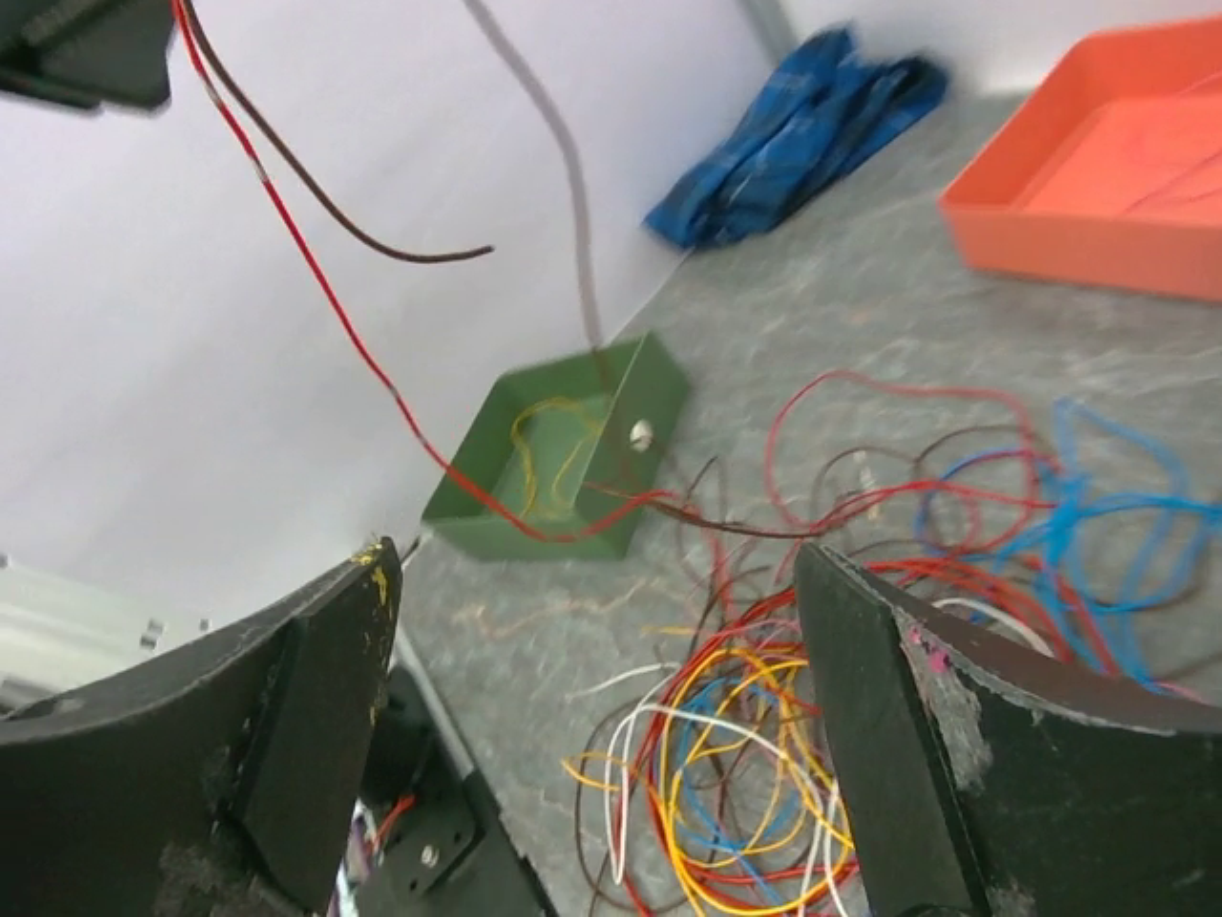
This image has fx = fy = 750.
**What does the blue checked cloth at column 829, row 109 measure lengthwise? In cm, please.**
26.4

